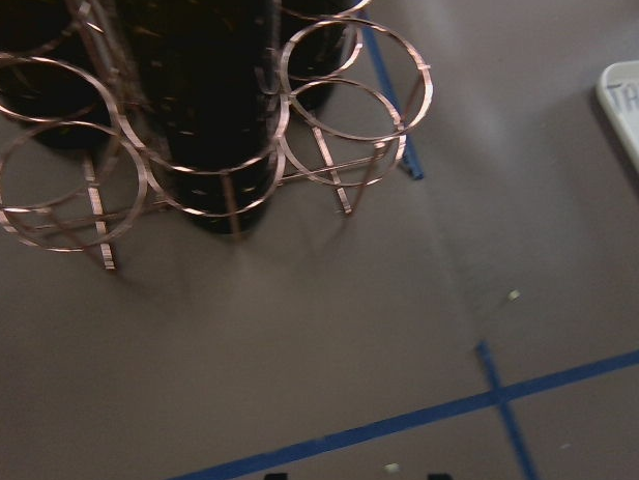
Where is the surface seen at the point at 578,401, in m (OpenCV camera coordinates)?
(0.190, 0.119, 0.350)

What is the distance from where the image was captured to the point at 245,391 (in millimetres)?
315

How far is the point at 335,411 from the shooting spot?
0.320 m

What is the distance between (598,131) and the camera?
44.0 cm

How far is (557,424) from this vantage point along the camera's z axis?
0.342 meters

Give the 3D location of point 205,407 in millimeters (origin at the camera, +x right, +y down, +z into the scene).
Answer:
(-72, 107, 307)

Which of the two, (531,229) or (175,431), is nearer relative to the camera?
(175,431)

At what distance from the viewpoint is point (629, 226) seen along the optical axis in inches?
16.15

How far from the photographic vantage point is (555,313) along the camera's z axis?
14.61 inches

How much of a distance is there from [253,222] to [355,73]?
164mm

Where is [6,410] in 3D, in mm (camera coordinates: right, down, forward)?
(-187, 102, 289)

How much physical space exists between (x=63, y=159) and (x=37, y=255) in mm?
71

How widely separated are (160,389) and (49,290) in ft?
0.317

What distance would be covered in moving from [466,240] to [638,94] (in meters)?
0.251

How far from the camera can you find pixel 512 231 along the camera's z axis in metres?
0.389

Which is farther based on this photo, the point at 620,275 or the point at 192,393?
the point at 620,275

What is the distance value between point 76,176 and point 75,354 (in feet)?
0.402

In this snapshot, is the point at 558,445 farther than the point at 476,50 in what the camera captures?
No

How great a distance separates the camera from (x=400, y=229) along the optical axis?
372 mm

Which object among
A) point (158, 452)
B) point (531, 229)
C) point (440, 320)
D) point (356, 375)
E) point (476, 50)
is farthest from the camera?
point (476, 50)

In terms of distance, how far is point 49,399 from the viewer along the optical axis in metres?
0.294

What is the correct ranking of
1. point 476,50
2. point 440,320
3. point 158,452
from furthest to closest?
point 476,50 > point 440,320 > point 158,452

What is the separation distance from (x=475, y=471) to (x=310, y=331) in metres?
0.145
